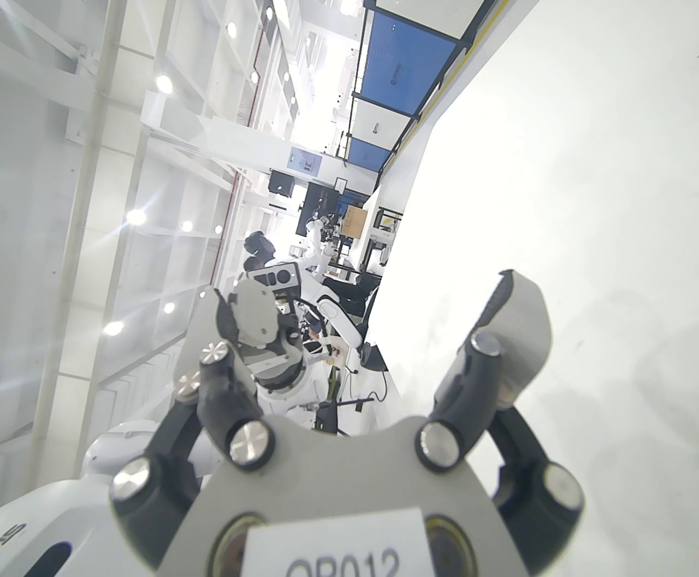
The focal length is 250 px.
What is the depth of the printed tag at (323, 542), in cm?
4.5
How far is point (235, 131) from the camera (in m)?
4.302
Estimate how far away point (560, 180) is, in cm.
21.1
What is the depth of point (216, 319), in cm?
9.9
